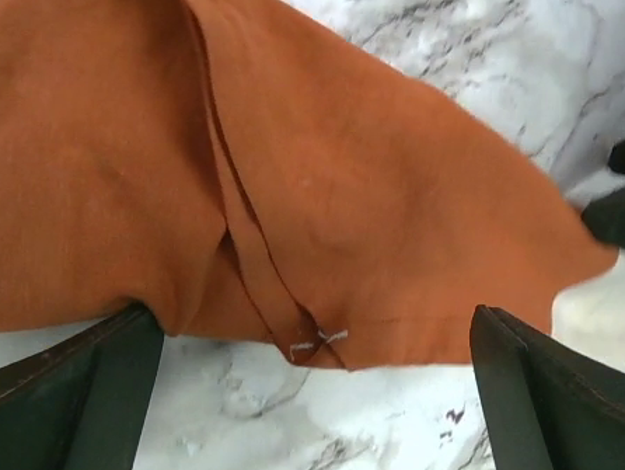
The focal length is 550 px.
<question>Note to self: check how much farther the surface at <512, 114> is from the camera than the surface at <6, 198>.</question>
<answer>7.1 centimetres.</answer>
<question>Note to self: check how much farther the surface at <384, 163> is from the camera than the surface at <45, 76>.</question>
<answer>3.7 centimetres.</answer>
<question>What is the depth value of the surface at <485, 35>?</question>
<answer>18.3 centimetres.</answer>
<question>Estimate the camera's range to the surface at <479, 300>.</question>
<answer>19.5 centimetres.</answer>
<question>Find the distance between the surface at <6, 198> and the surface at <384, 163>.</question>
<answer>9.8 centimetres.</answer>
